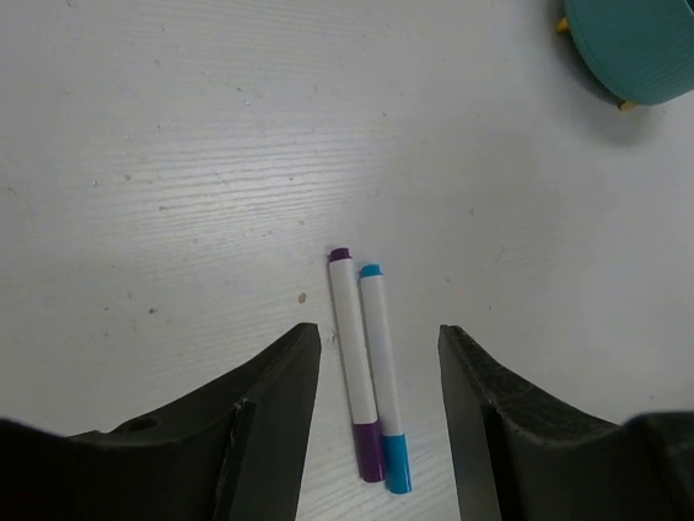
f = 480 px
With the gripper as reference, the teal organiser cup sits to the right.
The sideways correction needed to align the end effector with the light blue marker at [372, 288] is 0.3 inches left.
